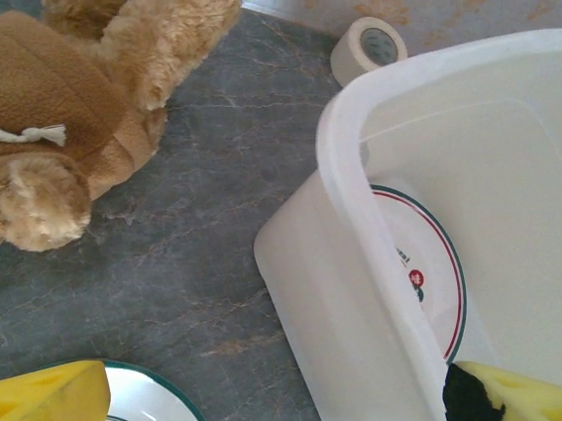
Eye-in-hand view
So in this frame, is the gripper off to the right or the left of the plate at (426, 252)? left
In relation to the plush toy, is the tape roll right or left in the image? right
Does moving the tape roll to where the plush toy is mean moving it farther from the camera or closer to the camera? closer
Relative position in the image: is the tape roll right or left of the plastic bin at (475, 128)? left
